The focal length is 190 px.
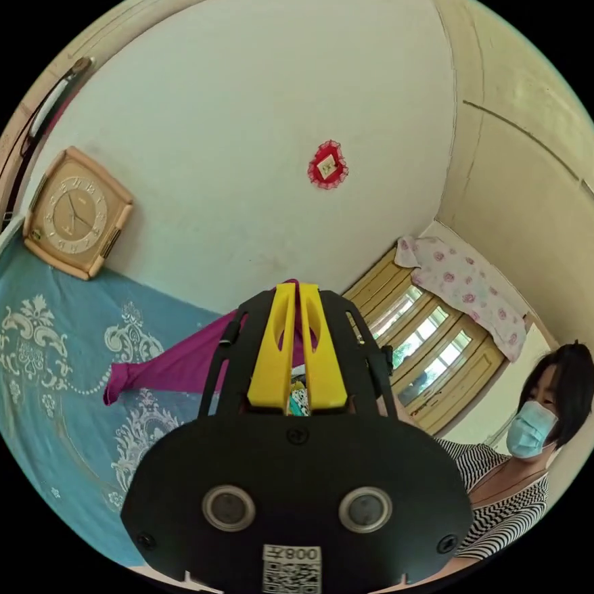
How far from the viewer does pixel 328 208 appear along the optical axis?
1.269 metres

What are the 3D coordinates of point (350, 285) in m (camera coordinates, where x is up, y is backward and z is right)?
(0.148, -2.474, 0.713)

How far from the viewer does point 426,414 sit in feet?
5.297

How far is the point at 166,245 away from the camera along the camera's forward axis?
79.5 cm

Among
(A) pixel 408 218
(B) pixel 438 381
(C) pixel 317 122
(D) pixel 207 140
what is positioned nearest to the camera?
(D) pixel 207 140

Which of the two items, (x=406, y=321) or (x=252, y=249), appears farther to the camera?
(x=406, y=321)

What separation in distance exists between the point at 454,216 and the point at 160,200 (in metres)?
3.640

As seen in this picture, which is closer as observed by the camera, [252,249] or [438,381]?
[252,249]

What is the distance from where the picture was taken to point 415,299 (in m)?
2.069

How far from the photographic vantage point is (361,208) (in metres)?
1.460

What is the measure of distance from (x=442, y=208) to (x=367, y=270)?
5.894 ft

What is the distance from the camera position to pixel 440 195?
2.127 metres

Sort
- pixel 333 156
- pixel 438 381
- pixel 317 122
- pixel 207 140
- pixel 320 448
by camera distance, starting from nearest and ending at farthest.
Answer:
1. pixel 320 448
2. pixel 207 140
3. pixel 317 122
4. pixel 333 156
5. pixel 438 381

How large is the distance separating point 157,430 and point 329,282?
192.7 centimetres

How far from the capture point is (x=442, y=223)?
259.8 cm

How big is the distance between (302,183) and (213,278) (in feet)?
2.622

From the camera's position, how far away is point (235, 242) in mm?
1043

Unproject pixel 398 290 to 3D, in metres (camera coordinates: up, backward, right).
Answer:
(0.075, -2.170, 1.266)

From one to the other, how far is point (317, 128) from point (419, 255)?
6.678 feet

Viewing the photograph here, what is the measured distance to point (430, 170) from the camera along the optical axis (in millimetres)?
1557

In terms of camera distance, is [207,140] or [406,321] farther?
[406,321]

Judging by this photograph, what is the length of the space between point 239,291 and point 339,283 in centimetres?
127.9

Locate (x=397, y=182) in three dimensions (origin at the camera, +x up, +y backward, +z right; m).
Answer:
(1.074, -1.437, 0.949)
